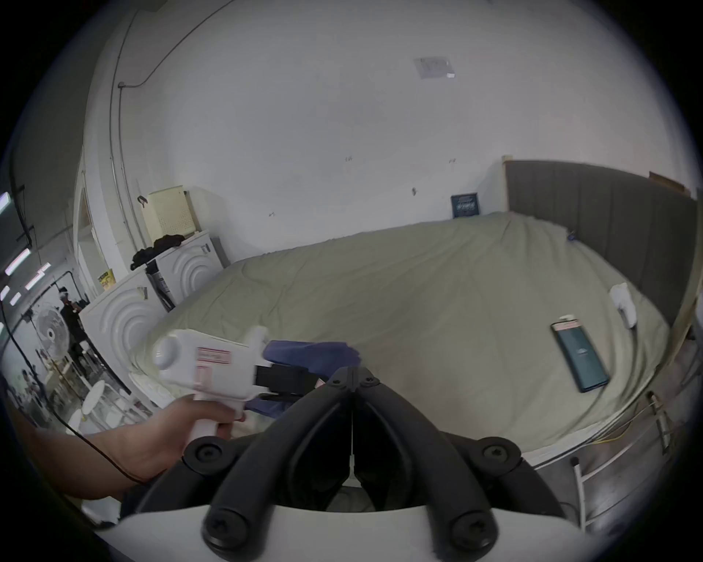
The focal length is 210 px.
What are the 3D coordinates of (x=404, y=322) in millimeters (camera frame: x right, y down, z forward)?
(117, 90, 443)

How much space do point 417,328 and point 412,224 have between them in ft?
2.94

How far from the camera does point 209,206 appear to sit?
57.37 inches

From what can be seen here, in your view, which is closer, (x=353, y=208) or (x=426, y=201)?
(x=426, y=201)

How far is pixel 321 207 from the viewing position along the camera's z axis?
131.7cm

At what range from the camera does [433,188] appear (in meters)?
1.12

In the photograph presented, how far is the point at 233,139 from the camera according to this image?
45.44 inches

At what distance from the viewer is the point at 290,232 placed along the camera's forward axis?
4.744ft

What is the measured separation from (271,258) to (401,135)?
1104 mm

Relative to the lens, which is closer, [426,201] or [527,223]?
[527,223]

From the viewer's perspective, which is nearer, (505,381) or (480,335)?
(505,381)

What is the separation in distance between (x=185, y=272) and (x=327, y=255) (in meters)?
1.10

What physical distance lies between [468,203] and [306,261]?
1.03 meters

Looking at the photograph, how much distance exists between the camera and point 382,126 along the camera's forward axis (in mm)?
1000

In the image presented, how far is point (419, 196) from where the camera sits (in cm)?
116.6

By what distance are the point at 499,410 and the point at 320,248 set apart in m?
1.10

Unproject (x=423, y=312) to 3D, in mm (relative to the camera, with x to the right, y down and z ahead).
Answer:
(164, 71, 453)

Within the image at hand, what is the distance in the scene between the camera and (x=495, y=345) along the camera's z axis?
0.31 metres

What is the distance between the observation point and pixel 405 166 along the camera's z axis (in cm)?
109.5

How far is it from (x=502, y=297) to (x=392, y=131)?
1103 mm

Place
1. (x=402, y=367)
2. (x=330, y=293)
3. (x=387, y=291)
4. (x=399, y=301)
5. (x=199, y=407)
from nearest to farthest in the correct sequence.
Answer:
1. (x=199, y=407)
2. (x=402, y=367)
3. (x=399, y=301)
4. (x=387, y=291)
5. (x=330, y=293)

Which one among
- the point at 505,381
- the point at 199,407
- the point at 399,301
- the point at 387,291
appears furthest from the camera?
the point at 387,291

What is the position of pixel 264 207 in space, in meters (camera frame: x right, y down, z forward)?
(-0.641, -0.543, 1.389)
